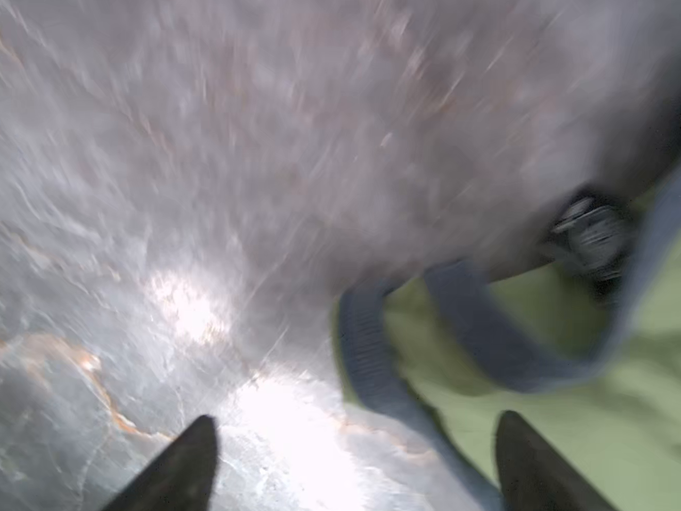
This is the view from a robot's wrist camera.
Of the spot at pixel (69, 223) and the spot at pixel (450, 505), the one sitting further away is the spot at pixel (450, 505).
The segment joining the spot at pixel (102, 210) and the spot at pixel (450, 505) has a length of 182 mm.
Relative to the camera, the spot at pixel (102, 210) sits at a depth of 128 mm.
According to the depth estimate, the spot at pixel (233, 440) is 142 mm from the camera.
